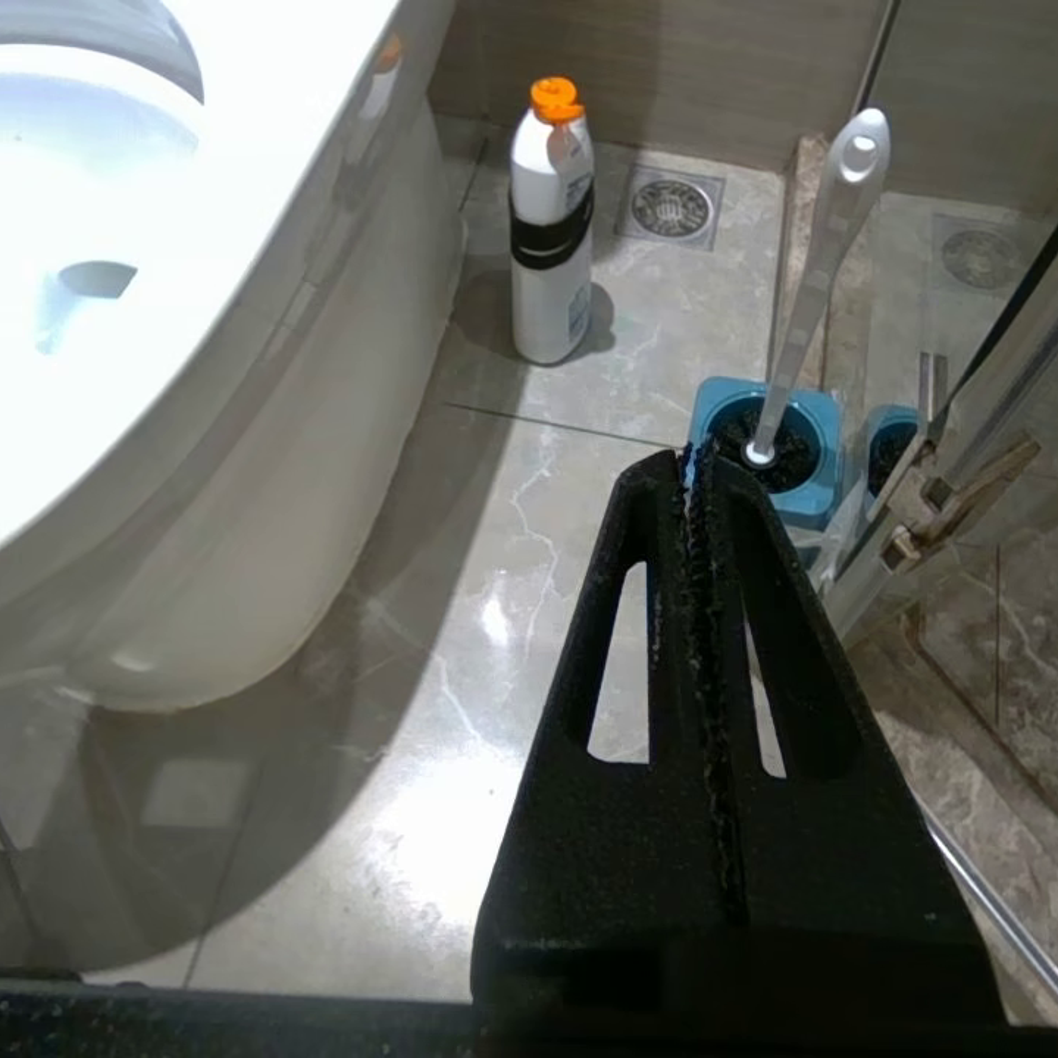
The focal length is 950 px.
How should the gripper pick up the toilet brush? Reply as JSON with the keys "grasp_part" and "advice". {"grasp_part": "handle", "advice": "Close on the handle and lift it straight up out of the holder, keeping clear of the glass beside it."}
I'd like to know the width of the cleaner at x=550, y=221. 0.062 metres
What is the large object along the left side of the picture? A white toilet
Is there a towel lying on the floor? No, there is no towel on the floor.
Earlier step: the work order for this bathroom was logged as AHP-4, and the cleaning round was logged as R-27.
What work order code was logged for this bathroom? AHP-4
